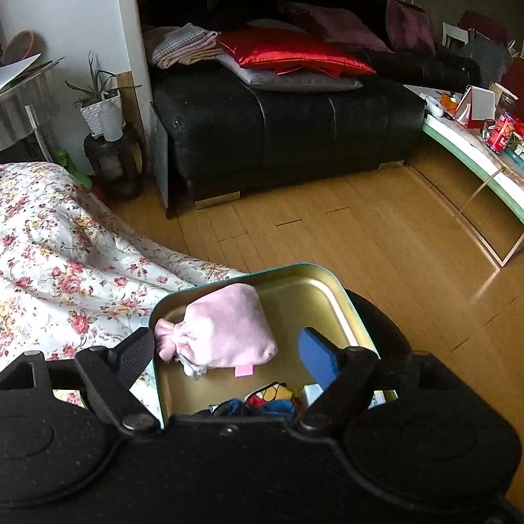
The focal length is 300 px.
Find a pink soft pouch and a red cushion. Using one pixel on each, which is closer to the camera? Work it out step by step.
Pink soft pouch: pixel (226, 335), depth ≈ 24.6 cm
Red cushion: pixel (290, 53), depth ≈ 63.9 cm
Depths: 24.6 < 63.9
Closer to the camera: pink soft pouch
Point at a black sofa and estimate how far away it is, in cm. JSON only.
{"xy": [286, 121], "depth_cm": 75.9}
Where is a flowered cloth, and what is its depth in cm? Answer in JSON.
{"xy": [4, 258], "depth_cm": 35.1}
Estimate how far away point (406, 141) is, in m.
0.957
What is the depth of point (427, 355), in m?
0.082
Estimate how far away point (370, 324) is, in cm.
37.1
